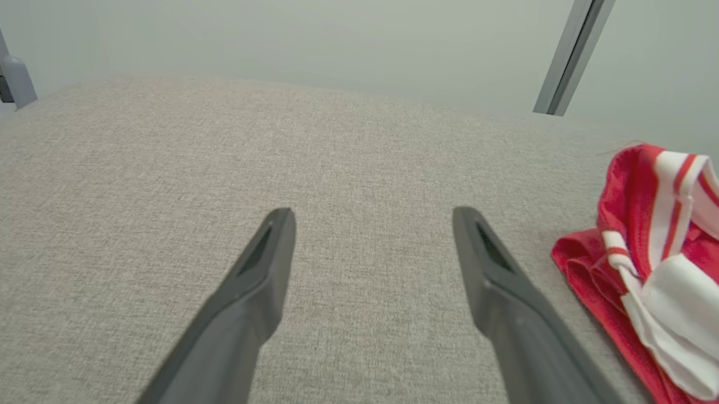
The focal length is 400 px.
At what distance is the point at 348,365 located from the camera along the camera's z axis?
177mm

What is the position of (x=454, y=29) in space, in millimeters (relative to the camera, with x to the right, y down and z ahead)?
(157, -284, 628)

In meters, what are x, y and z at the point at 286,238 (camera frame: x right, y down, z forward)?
(-0.017, 0.009, 0.097)

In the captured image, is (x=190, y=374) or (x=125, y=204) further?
(x=125, y=204)

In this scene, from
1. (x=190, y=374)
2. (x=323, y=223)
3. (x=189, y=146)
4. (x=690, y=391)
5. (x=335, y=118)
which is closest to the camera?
(x=190, y=374)

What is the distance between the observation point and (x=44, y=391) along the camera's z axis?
0.16 metres

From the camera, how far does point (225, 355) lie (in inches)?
2.77

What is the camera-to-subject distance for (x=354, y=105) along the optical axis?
394 mm

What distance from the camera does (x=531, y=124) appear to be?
38.1 cm

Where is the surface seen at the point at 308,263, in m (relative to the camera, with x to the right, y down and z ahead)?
(-0.026, 0.033, 0.217)

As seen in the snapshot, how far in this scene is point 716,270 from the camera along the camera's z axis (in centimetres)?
19.5

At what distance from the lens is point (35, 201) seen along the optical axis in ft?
0.80

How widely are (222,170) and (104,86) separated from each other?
22.2 centimetres

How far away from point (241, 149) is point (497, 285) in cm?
25.8

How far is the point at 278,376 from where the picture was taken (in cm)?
17.1

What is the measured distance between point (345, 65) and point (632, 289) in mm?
584

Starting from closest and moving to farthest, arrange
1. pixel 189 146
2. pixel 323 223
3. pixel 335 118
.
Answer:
1. pixel 323 223
2. pixel 189 146
3. pixel 335 118

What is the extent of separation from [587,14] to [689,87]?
25.6 centimetres

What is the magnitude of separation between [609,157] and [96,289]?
0.38m

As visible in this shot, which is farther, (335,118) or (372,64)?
(372,64)

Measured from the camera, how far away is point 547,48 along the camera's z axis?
2.102 ft

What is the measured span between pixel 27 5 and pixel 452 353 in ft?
2.67

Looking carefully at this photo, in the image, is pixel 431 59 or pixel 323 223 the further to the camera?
pixel 431 59
